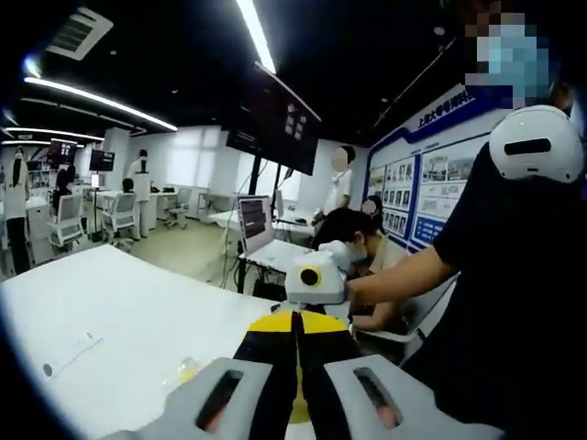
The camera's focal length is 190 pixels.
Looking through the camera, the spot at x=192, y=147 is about 4.32 m away.
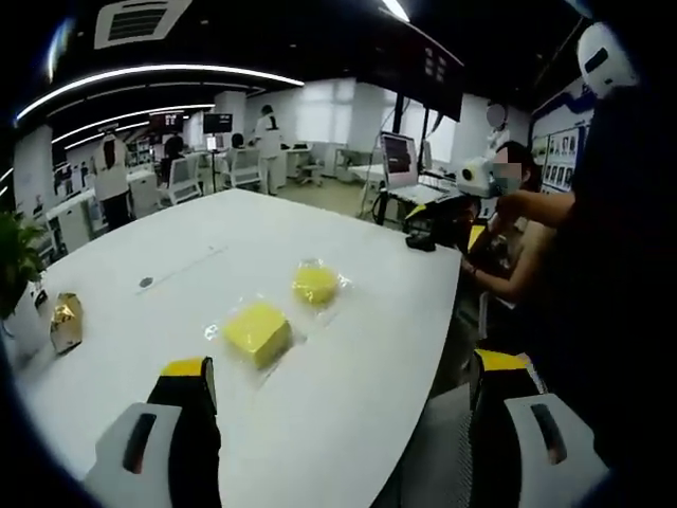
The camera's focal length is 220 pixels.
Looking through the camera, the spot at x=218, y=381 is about 0.24 m away.
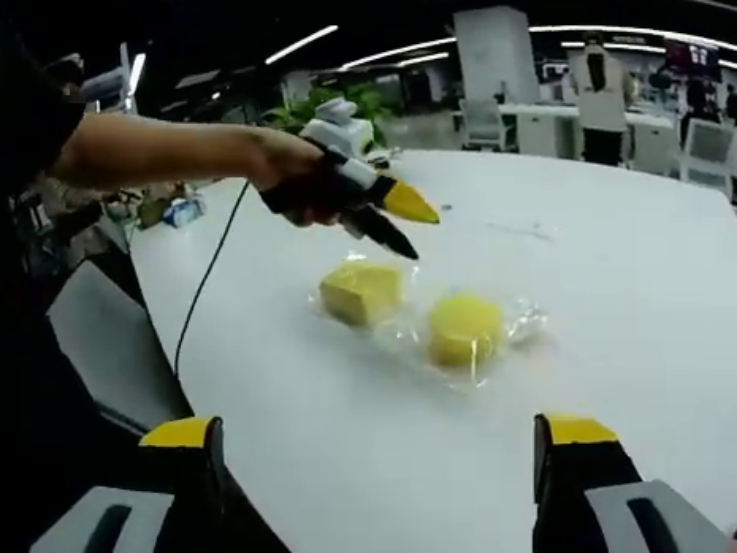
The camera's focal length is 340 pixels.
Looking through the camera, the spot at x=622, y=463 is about 0.06 m away.
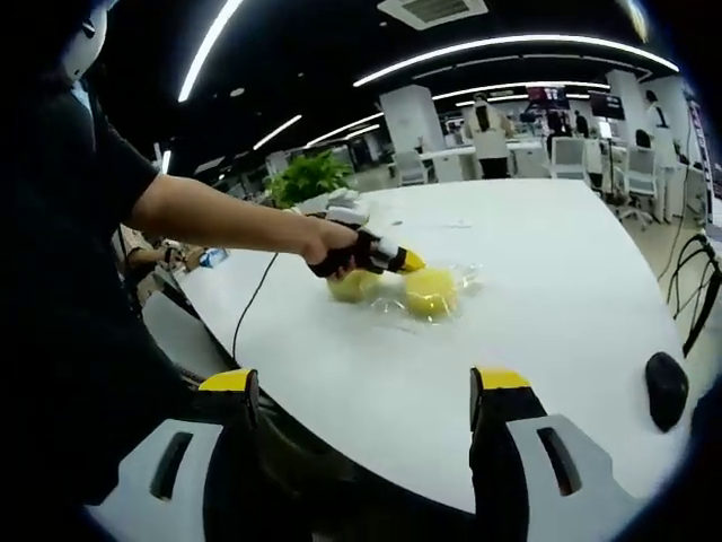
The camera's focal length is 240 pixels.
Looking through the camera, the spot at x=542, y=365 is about 0.19 m away.
